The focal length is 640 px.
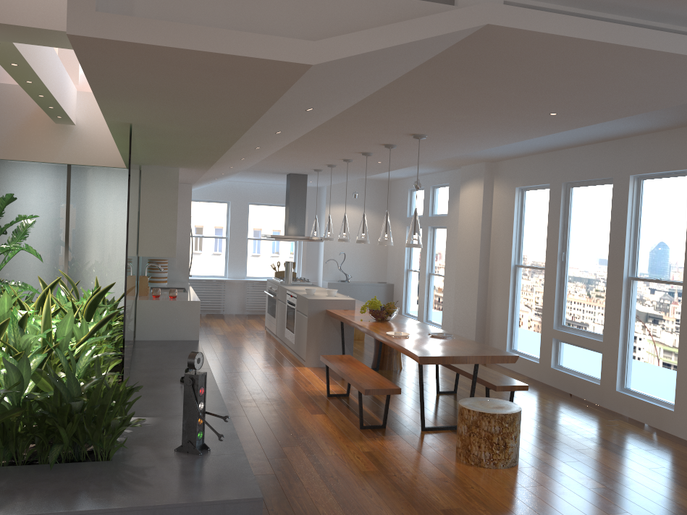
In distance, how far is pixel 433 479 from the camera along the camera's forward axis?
170 inches

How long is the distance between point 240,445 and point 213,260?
883cm

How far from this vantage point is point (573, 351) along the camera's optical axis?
7111mm

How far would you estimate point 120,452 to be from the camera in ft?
11.5

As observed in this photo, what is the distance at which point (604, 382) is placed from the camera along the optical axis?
6501mm

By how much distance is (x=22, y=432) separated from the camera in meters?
3.30

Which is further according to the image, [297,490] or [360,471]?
[360,471]

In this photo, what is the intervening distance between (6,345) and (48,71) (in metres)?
2.44

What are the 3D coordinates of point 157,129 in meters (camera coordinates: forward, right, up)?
(4.29, -1.24, 0.86)

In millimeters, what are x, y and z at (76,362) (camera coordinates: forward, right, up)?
(4280, -1779, -702)

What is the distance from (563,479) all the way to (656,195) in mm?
3042

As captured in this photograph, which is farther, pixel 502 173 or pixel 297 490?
pixel 502 173

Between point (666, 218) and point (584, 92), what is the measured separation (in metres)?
2.73

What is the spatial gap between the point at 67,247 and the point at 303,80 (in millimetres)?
5477

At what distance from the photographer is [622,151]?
6.38 meters

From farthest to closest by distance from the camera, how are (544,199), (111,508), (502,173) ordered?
(502,173)
(544,199)
(111,508)

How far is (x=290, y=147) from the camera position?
689 cm

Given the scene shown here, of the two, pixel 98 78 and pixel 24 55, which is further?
pixel 24 55

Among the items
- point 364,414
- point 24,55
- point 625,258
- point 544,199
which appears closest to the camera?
point 24,55

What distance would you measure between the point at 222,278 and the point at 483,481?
8740 mm

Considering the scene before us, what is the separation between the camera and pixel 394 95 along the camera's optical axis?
4.10m

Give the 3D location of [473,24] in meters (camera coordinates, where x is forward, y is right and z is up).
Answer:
(2.65, 0.53, 0.96)

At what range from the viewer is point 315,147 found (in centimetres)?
674
